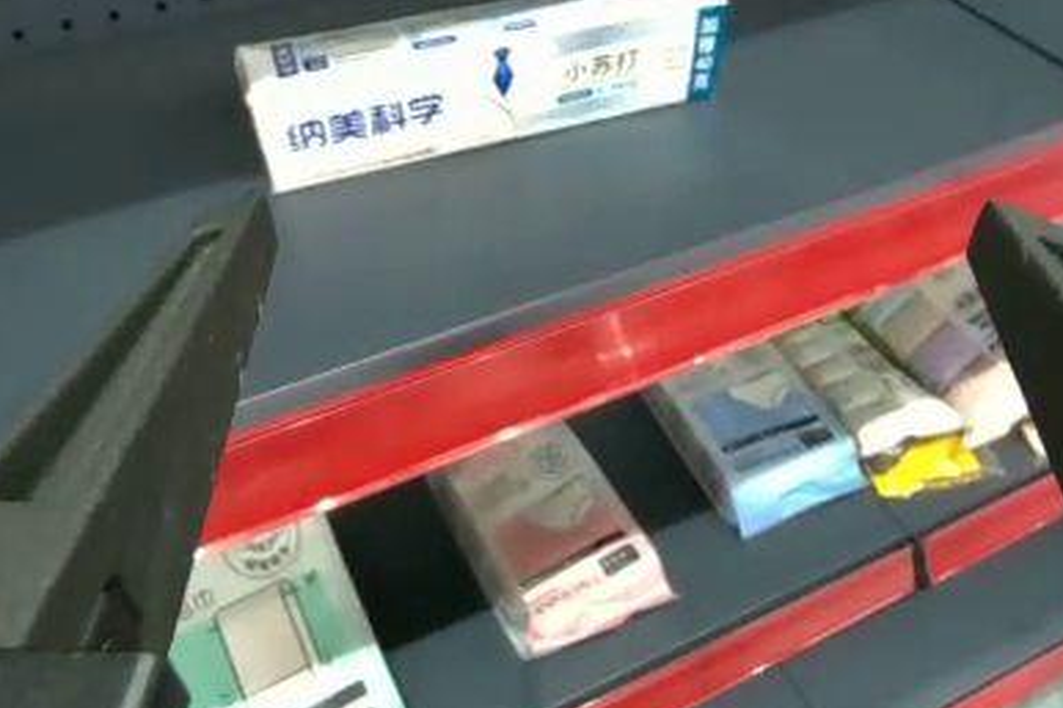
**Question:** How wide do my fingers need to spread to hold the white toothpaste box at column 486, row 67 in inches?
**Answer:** 2.5 inches

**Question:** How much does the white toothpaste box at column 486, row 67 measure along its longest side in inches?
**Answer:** 8.7 inches

